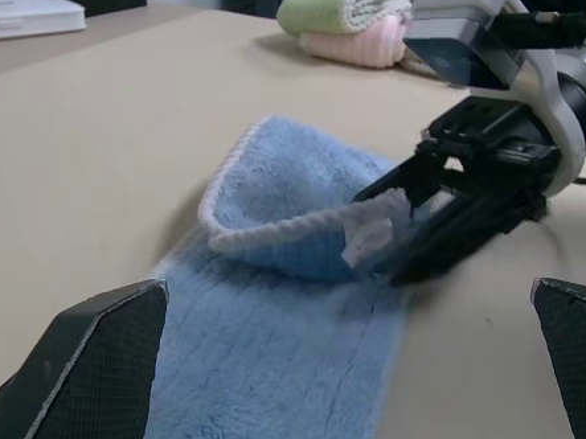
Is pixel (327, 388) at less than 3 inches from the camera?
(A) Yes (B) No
B

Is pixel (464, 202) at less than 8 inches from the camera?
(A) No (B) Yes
A

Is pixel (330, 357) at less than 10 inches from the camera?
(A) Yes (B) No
A

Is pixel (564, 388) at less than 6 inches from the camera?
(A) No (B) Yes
B

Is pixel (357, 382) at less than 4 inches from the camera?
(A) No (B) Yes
A

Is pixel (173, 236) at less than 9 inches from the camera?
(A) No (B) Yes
A

